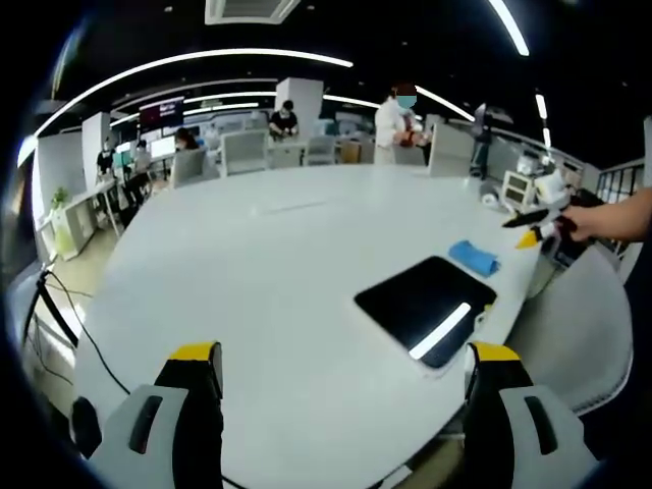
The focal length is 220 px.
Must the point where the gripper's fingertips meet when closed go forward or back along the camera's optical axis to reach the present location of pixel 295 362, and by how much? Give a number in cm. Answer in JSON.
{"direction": "forward", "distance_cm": 9.0}

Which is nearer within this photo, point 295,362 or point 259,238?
point 295,362

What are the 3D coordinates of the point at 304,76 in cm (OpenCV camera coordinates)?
(-82.8, -426.0, 406.1)

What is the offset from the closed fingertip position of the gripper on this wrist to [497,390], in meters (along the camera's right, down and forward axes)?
(0.063, 0.003, -0.073)

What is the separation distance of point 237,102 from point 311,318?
6581 millimetres

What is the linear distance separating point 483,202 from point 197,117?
6647mm

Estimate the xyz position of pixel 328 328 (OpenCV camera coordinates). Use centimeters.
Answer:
(-1.1, 10.0, 25.9)

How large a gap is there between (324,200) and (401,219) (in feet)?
0.82

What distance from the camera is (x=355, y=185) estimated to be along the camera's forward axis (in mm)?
862

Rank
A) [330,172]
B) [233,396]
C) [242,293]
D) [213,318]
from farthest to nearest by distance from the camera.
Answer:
[330,172], [242,293], [213,318], [233,396]

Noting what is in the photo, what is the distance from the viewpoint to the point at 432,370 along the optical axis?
201 millimetres

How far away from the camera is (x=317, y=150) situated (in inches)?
118.94

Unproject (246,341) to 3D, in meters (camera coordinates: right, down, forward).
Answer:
(-0.111, 0.112, 0.229)

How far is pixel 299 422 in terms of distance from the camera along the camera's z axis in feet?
0.50

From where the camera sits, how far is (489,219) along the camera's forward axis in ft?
2.23

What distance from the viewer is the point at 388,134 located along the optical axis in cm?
157.2

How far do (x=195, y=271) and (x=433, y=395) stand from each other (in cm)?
41.2

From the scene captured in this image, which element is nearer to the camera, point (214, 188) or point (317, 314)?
point (317, 314)

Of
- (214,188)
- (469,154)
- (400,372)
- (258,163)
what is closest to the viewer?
(400,372)

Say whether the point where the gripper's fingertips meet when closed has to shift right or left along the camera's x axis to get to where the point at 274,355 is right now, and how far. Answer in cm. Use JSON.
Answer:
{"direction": "left", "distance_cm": 6.9}

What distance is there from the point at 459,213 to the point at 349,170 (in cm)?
68.4

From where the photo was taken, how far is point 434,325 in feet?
0.85

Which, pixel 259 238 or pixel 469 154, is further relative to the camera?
pixel 469 154

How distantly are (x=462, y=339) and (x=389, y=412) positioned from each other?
140mm

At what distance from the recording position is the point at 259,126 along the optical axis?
517.1 cm

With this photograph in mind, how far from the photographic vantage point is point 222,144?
1.56m

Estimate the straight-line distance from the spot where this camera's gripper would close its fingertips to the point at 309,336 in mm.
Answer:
138
